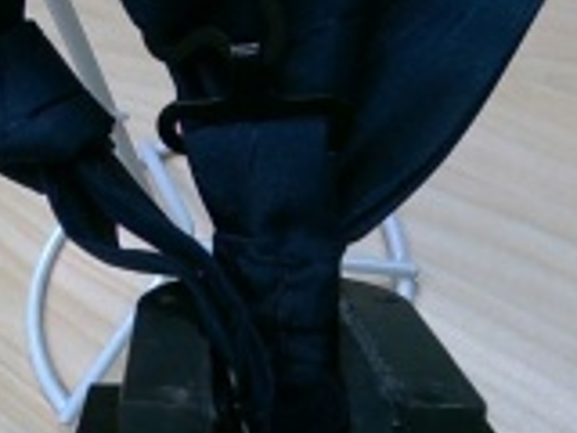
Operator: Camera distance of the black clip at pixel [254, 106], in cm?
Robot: The camera is 9.1 centimetres from the black clip at pixel [254, 106].
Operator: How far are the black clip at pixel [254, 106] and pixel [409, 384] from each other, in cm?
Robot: Estimated: 3.5 centimetres.
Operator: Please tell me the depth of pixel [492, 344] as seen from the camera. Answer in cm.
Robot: Pixel [492, 344] sits about 25.1 centimetres away.
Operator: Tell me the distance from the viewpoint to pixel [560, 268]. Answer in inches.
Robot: Looks like 10.4 inches.
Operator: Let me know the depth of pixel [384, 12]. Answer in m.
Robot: Somewhere near 0.096 metres.
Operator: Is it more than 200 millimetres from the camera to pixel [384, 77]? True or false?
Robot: False.
